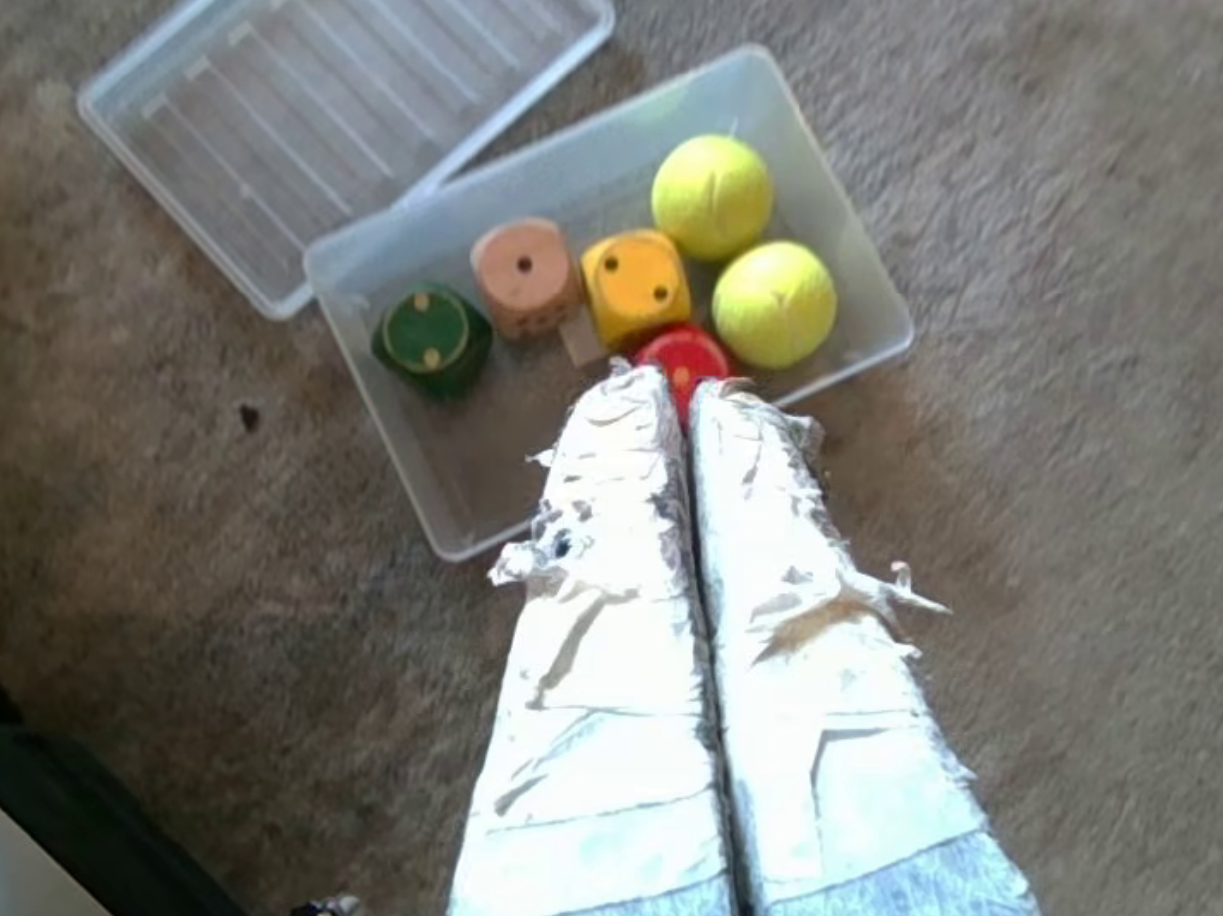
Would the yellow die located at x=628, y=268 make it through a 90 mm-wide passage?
yes

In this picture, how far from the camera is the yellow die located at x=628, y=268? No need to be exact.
The camera is 23 in from the yellow die located at x=628, y=268.

